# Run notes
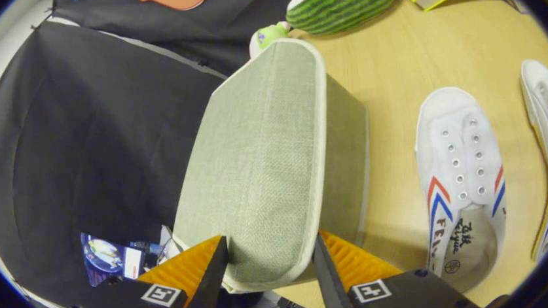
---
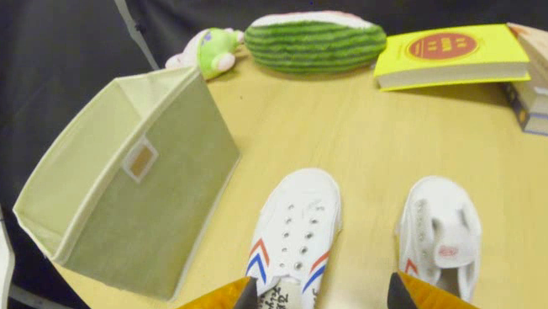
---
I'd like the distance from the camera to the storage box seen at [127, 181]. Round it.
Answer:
9 in
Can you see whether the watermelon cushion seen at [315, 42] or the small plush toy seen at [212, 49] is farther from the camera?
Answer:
the small plush toy
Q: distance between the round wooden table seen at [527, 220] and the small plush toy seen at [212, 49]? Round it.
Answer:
27 in
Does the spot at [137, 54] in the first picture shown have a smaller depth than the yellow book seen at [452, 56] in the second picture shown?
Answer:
no
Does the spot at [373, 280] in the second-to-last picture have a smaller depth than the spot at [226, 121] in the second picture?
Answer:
yes
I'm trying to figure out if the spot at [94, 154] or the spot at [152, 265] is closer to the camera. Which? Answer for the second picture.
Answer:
the spot at [152, 265]
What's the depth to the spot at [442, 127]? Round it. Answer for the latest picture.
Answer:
14 in
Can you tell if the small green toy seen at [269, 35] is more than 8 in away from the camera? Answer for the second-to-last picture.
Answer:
yes
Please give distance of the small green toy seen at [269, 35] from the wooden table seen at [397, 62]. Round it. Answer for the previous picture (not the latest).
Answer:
13 in
